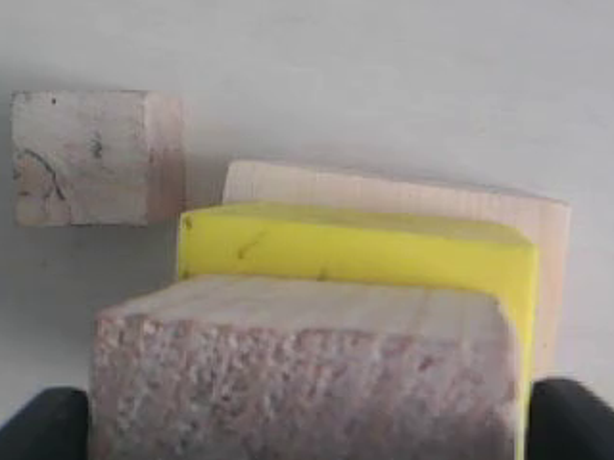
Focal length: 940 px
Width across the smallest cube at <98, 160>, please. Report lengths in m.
It measures about 0.052 m.
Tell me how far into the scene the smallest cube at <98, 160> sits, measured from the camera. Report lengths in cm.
Estimated at 27.3 cm.
